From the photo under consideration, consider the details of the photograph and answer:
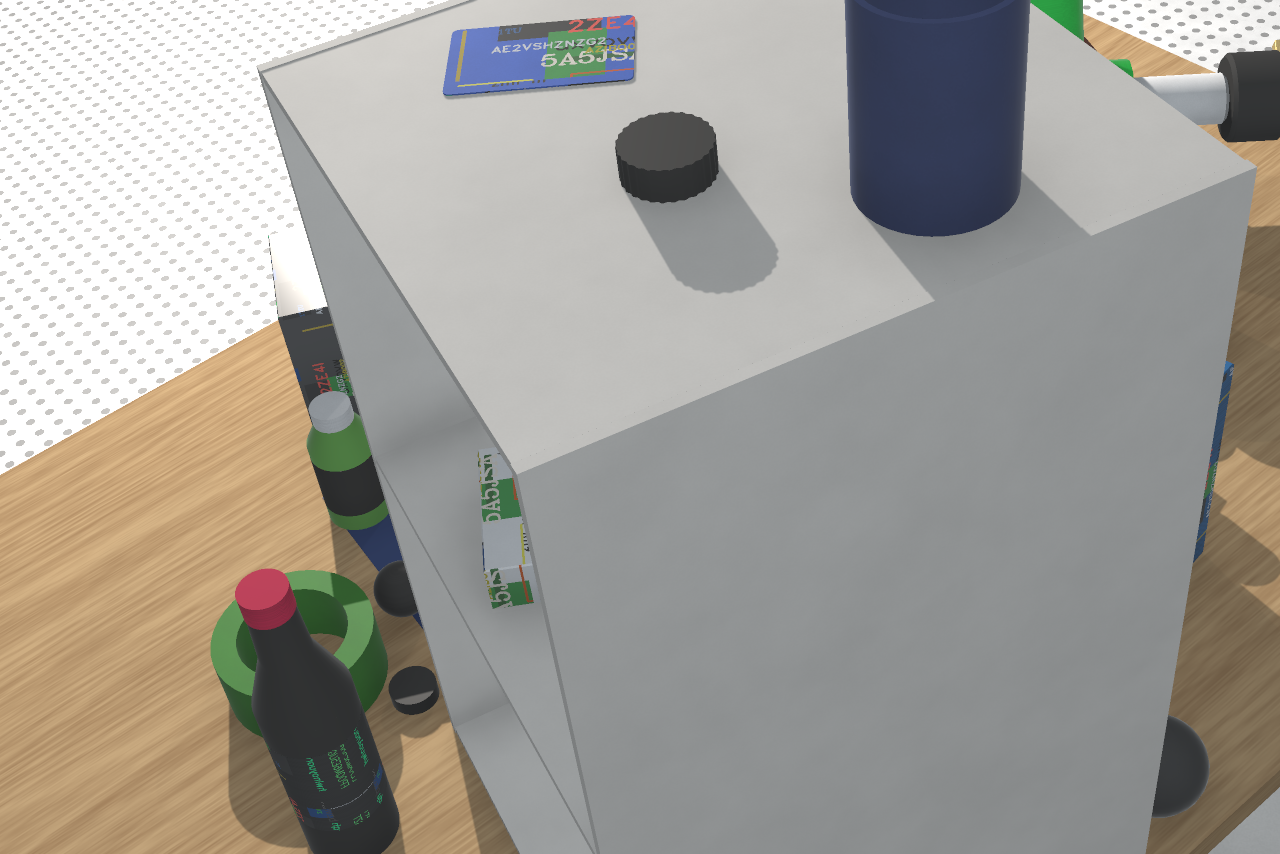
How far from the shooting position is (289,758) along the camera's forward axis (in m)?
1.039

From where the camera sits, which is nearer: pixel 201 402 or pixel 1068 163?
pixel 1068 163

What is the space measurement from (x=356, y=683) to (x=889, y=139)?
0.650 m

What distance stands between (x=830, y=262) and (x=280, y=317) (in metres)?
0.667

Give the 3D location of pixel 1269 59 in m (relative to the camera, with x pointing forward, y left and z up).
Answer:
(1.428, -0.504, 0.294)

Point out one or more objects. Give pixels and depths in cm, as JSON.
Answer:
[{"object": "ball", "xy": [394, 590], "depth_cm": 123.1}, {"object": "cap", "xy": [413, 690], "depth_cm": 119.6}]

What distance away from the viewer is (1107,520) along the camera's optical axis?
80.3 cm

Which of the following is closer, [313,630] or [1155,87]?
[313,630]

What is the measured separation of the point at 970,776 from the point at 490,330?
37.2 centimetres

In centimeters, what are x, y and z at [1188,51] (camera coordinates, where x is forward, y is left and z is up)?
(274.0, -84.3, 57.7)

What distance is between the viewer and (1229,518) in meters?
1.244

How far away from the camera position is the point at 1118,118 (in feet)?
2.399

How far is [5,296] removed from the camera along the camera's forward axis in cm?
261.1

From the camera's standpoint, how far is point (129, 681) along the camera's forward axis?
1.244m

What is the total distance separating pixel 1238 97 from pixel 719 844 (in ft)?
2.862

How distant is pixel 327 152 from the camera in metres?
0.774

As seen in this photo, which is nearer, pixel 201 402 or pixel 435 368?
pixel 435 368

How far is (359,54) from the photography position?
2.722 feet
